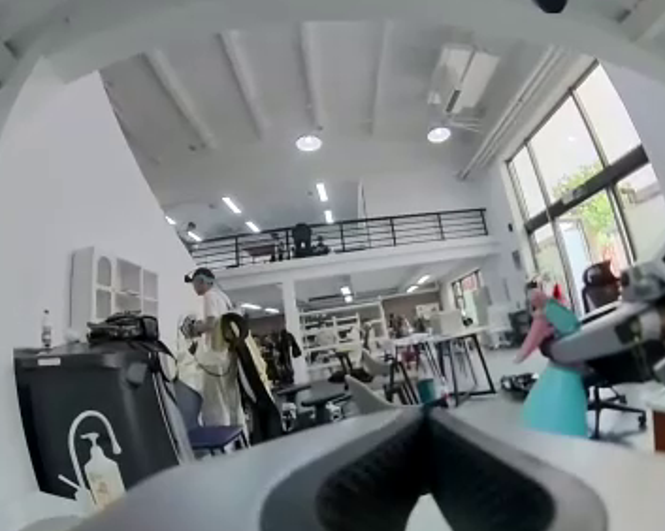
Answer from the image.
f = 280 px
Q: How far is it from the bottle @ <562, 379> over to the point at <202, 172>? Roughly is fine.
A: 9.1 meters
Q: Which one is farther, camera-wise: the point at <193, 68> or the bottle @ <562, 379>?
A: the point at <193, 68>
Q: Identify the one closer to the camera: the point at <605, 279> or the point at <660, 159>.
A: the point at <605, 279>
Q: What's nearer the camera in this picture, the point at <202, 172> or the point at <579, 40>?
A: the point at <579, 40>
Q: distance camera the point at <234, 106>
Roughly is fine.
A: 6.3 meters
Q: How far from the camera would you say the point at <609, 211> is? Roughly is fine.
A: 3.2 meters
